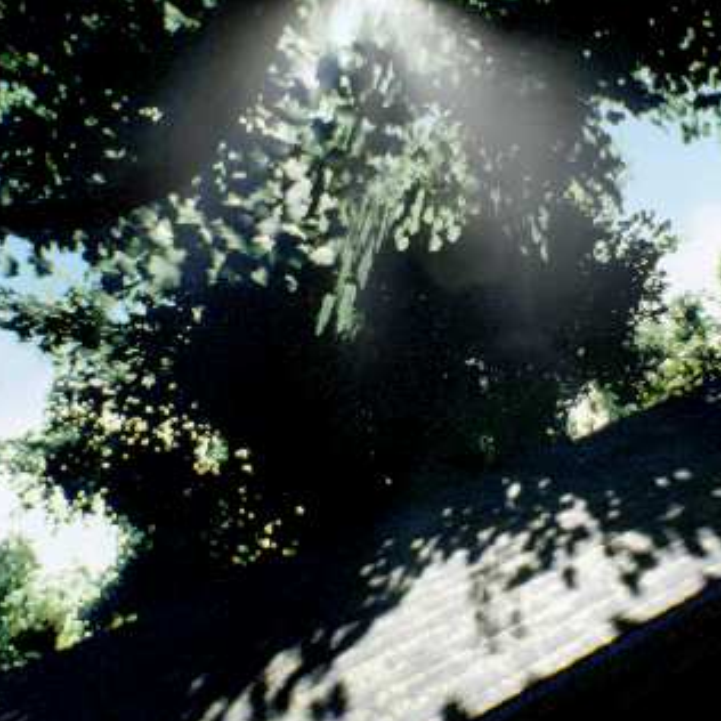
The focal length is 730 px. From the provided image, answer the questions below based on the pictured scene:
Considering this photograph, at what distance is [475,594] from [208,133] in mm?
4724

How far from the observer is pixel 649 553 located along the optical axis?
620cm

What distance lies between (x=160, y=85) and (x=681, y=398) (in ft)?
36.0

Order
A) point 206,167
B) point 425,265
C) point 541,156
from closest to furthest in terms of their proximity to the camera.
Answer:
point 206,167
point 541,156
point 425,265

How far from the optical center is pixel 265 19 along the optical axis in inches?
167

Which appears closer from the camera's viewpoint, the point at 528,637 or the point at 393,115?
the point at 528,637

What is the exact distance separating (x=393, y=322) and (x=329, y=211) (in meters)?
20.6

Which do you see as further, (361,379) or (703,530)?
(361,379)

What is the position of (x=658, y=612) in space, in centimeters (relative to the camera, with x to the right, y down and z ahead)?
(215, 181, 510)

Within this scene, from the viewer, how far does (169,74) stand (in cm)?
469

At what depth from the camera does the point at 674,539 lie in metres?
6.29

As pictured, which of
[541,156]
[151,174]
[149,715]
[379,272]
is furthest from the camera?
[379,272]

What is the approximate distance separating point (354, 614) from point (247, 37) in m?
5.53

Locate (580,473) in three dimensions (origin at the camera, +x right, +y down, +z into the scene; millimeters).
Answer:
(3071, 1557, 9886)

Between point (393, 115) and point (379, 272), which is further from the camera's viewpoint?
point (379, 272)

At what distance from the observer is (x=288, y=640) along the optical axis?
758 cm

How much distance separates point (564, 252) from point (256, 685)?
728 inches

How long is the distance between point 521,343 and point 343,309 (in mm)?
18033

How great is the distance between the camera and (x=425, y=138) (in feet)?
47.2

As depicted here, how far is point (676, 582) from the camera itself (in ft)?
17.8

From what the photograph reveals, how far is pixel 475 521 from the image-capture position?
370 inches

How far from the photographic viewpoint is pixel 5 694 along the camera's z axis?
9437mm

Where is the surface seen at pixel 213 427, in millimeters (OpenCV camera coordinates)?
(-4793, 2196, 26298)
